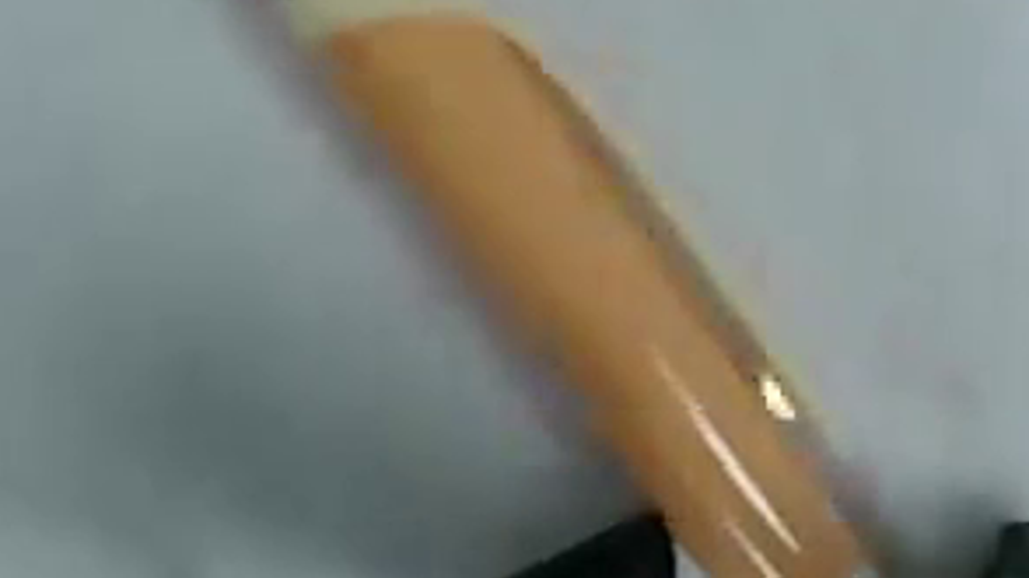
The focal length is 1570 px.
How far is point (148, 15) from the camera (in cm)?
12.0
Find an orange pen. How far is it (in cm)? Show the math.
Position in the image: (495, 148)
Edges: (591, 415), (728, 312)
Span in the image = √((728 − 591)² + (415 − 312)²) = 171 px
Real span ≈ 1.4 cm
Depth = focal length × real span / span in the image = 1570 × 1.4 / 171 = 12.9 cm
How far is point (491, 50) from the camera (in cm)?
12.2
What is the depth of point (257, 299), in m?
0.127
